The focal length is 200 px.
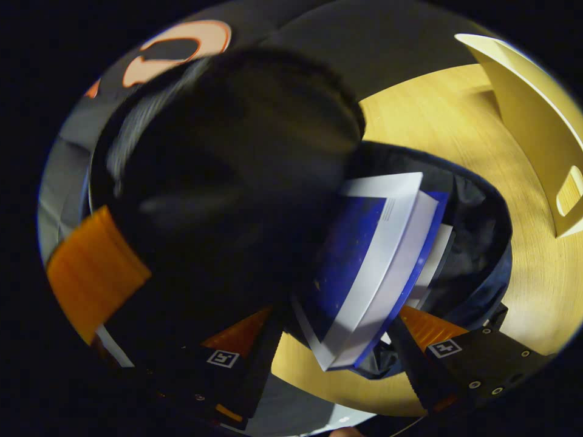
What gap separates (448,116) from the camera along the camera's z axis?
0.195 m

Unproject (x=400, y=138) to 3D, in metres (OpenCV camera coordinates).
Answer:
(0.181, -0.161, 0.272)

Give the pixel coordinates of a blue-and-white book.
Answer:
[370, 267]

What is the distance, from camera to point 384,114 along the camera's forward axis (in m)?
0.316

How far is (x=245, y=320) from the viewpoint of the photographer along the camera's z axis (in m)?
0.106

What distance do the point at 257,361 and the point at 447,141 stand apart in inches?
13.53

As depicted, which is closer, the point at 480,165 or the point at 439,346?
the point at 439,346

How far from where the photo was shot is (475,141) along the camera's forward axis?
0.155 meters

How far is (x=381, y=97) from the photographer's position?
13.19 inches

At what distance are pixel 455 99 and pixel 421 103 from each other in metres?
0.073

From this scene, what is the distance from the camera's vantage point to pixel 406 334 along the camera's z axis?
74 millimetres

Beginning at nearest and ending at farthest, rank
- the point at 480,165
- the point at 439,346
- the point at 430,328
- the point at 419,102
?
1. the point at 439,346
2. the point at 430,328
3. the point at 480,165
4. the point at 419,102

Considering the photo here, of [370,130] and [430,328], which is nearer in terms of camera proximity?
[430,328]

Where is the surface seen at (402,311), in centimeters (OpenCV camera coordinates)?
(7.1, 7.1, 10.0)

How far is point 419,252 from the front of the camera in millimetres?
88

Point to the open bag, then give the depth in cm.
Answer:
(479, 243), 11.7 cm

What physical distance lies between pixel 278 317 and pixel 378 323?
68mm

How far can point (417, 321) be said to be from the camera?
0.082 metres
